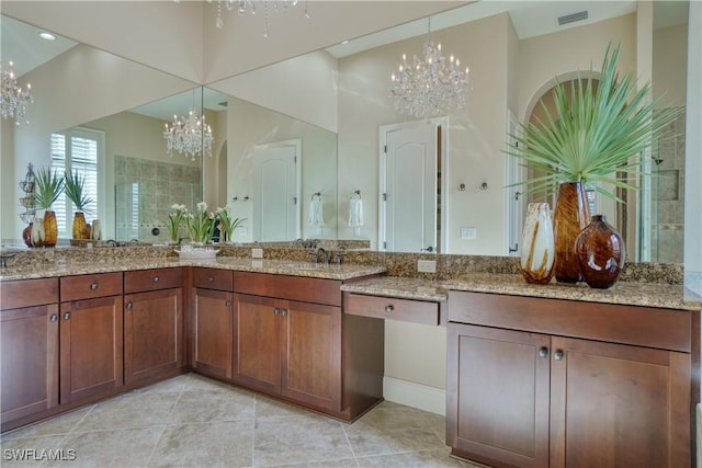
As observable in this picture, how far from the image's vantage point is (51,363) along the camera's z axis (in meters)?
2.23

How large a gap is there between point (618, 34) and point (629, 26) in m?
0.05

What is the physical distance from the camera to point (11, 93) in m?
2.50

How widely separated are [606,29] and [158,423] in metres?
3.20

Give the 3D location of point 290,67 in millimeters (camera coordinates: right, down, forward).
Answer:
(-521, -1427, 3334)

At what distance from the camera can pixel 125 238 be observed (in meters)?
3.18

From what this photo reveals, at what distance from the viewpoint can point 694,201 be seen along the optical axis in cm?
174

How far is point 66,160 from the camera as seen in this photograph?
277 cm

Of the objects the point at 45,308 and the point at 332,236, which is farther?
the point at 332,236

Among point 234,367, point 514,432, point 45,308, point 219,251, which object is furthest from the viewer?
point 219,251

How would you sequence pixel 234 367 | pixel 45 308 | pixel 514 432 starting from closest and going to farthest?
pixel 514 432 → pixel 45 308 → pixel 234 367

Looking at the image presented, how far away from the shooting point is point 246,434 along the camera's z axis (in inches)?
84.7

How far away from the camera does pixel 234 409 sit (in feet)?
8.04

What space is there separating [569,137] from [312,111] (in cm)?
211

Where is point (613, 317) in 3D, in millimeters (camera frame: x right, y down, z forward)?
(1001, 318, 1484)

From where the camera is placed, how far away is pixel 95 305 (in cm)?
244

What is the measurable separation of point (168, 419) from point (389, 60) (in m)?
2.70

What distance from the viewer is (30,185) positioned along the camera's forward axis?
2.58m

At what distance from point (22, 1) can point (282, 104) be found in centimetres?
185

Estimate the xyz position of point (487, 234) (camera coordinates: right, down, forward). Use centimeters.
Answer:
(78, 0, 223)

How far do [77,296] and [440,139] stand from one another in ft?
7.90

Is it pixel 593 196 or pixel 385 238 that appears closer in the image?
pixel 593 196
